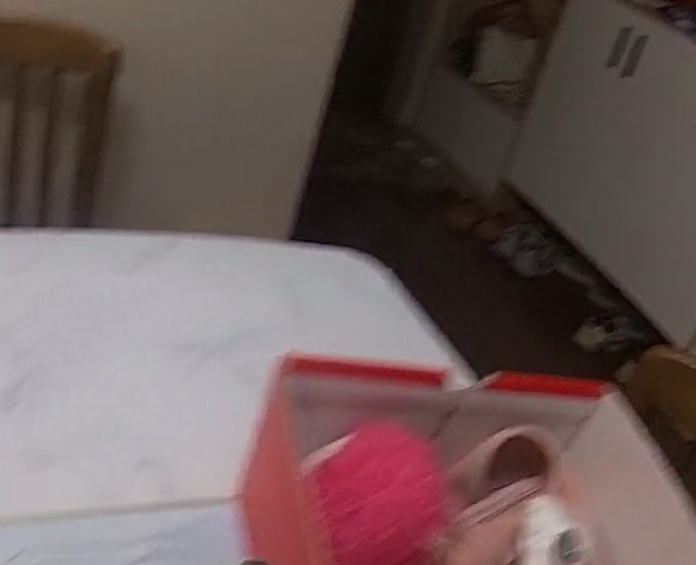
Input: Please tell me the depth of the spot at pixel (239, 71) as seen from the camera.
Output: 1.30 m
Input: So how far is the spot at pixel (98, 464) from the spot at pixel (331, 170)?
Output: 2.49 m
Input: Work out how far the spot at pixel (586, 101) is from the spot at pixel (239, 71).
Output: 1.45 m
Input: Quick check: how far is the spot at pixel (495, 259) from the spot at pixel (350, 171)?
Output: 0.64 m
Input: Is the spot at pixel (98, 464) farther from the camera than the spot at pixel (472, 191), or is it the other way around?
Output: the spot at pixel (472, 191)
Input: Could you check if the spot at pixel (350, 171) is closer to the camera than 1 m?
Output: no
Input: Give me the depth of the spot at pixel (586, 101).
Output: 2.37 m
